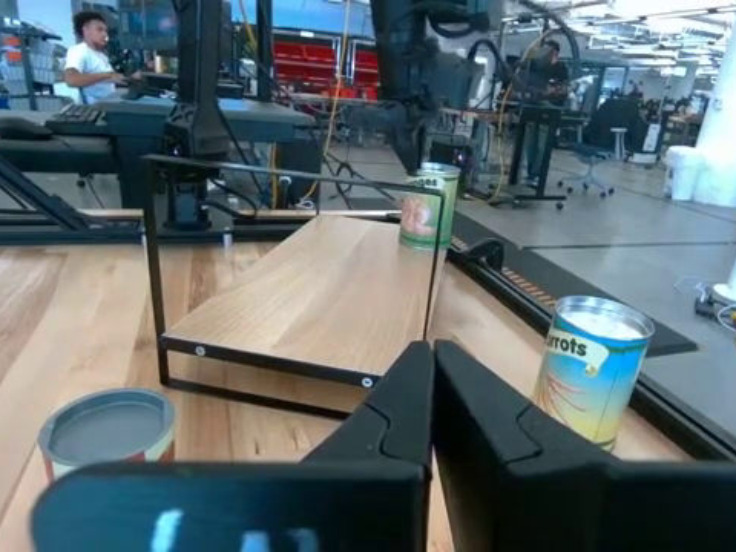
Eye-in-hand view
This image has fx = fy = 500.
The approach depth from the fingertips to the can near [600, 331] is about 20.3 centimetres.
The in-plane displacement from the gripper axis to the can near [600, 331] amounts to 13.4 centimetres right and 9.5 centimetres down.
